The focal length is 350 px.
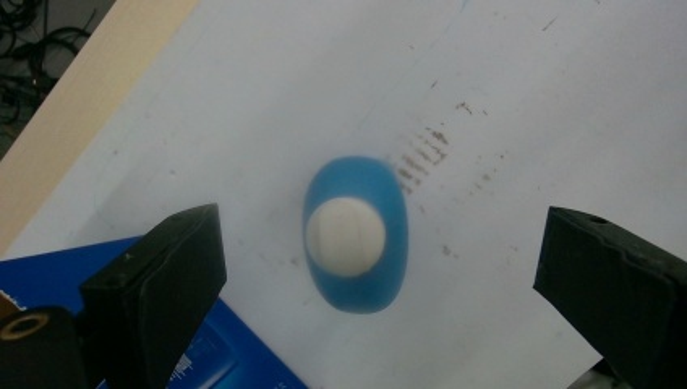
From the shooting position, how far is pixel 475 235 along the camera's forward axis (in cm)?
31.5

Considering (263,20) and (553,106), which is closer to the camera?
(553,106)

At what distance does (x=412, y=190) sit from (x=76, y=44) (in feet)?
3.885

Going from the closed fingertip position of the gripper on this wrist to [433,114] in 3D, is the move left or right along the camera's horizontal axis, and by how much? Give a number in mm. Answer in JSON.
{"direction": "right", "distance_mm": 71}

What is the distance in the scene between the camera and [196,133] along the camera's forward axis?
35.0cm

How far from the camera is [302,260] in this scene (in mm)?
341

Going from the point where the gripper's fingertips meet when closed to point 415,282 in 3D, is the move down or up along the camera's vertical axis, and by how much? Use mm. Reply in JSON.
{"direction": "down", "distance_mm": 76}

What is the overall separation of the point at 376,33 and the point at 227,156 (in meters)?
0.183

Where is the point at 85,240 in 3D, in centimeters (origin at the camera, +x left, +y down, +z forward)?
(27.8, 5.1, 37.6)

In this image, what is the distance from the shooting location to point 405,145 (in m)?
0.320

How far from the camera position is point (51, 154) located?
386 millimetres

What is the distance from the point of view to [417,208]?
322mm

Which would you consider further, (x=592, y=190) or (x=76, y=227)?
(x=76, y=227)

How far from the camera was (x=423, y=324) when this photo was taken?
1.072ft

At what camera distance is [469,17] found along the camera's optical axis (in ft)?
1.002

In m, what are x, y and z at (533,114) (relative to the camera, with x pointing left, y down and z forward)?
(-0.166, -0.069, 0.302)

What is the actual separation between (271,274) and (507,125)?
260 millimetres

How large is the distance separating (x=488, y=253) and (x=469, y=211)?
4.2 centimetres

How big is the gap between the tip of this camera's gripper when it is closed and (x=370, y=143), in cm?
21.9

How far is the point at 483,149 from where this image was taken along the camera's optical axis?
1.018 feet

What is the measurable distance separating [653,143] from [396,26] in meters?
0.238

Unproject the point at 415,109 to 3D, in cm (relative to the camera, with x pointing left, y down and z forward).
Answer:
(-6.7, -7.6, 31.7)

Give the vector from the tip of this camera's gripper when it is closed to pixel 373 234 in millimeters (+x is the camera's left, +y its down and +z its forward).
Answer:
(-2, 9, 27)

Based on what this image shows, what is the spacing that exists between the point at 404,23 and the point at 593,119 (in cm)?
18.2
